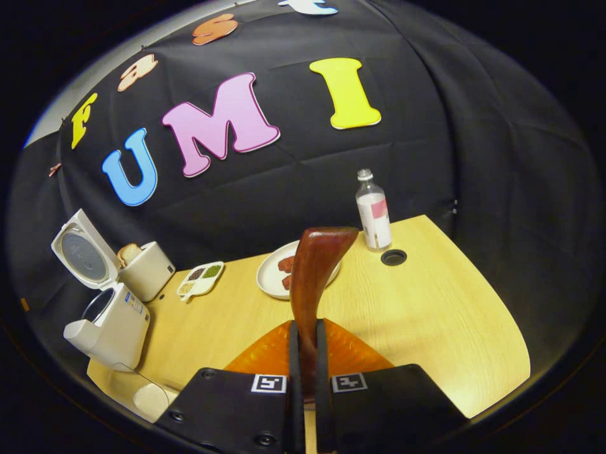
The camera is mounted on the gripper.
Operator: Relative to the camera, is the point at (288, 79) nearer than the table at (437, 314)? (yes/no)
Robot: no
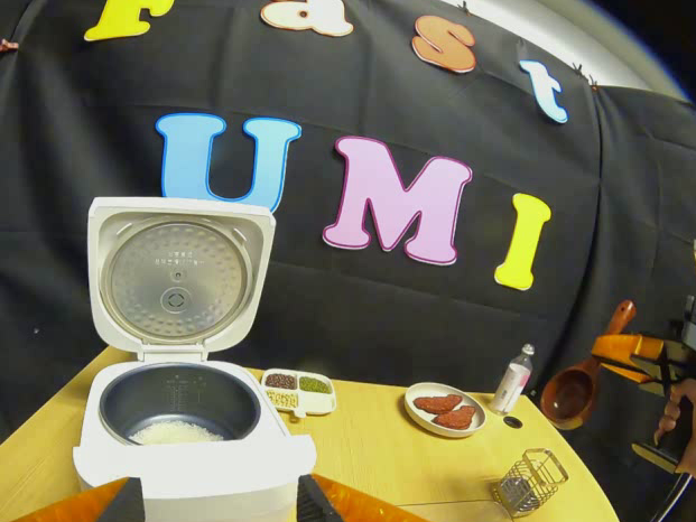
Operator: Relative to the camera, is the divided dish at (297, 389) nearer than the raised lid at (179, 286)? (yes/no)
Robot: no
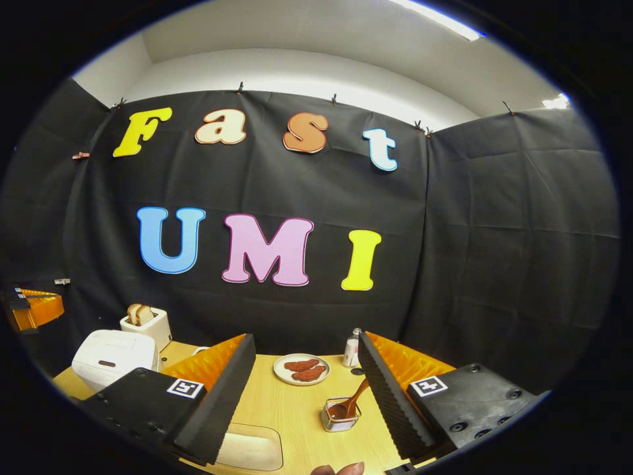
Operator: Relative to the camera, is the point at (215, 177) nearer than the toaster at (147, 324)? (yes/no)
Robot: no
